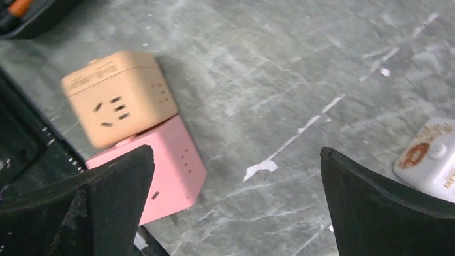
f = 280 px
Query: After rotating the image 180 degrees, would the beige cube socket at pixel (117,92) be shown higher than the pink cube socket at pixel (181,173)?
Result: No
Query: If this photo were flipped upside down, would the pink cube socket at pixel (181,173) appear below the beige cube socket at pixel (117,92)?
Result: No
